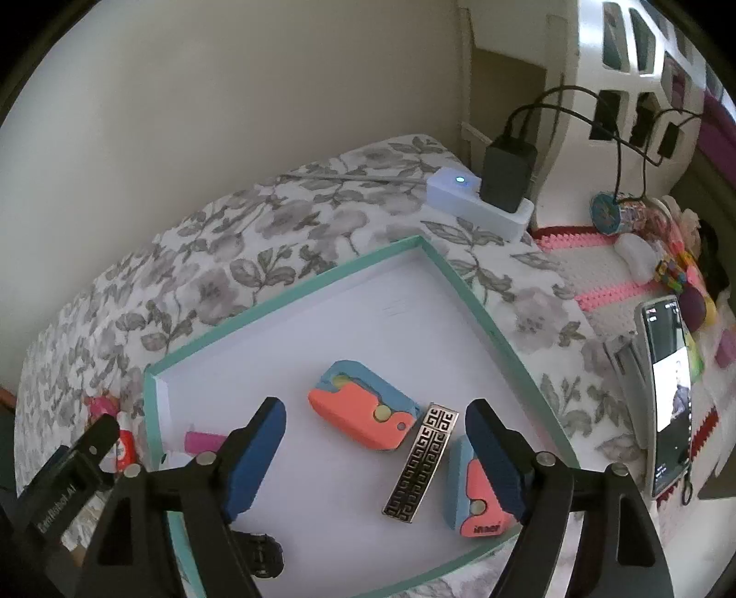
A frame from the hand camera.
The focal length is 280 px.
Operator: Please tell me the depth of the teal tray near column 479, row 308 as seen from the camera. Answer in centimeters. No need to be exact.
Robot: 19 cm
Operator: Depth of point column 202, row 288 from the viewer in centimeters? No need to be exact.
Robot: 27 cm
Operator: How far does point column 191, row 293 sit from the teal tray near column 479, row 308 in centimeters? No need to be exact.
Robot: 29 cm
Operator: I need to know which of point column 186, row 425 and point column 158, row 461 is farther from the camera.
Robot: point column 186, row 425
Operator: Point column 191, row 293 and point column 308, row 282: which of them is farther from the lens?
Robot: point column 191, row 293
Operator: Quick one: depth of point column 273, row 141 in centimeters? No need to be exact.
Robot: 35 cm
